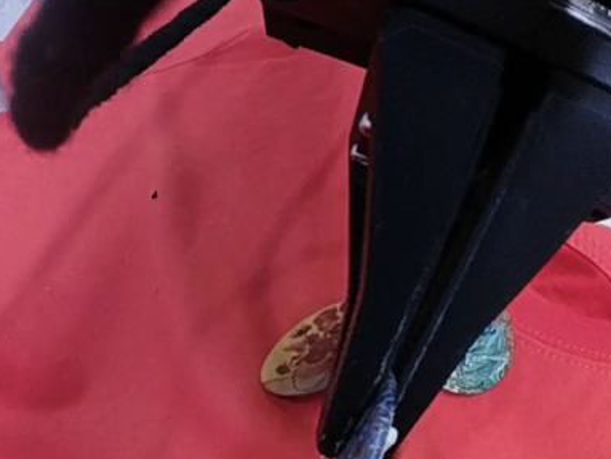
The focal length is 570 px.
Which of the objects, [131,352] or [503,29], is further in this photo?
[131,352]

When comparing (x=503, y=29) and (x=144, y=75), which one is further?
(x=144, y=75)

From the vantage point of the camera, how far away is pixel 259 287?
20.5cm

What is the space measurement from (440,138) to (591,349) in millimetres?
140

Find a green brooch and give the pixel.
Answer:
(485, 357)

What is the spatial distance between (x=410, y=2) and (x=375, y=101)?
17 mm

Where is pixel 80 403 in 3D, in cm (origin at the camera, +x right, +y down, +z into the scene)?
(-7.9, 6.1, 18.1)

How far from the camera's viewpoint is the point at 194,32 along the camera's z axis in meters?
0.296

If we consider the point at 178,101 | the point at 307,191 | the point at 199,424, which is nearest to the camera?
the point at 199,424

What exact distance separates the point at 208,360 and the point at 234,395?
16 mm

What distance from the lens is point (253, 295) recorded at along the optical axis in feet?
0.668

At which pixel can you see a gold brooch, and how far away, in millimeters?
[303,354], 185 millimeters

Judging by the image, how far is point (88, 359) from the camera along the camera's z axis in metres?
0.191

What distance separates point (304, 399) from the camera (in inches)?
7.13

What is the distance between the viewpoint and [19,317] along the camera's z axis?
20.1 cm

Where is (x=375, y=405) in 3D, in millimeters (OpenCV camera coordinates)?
(12, 30, 92)

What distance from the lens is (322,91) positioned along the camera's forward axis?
26.3cm

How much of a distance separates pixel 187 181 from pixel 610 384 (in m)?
0.184

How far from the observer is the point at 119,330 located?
7.76 inches
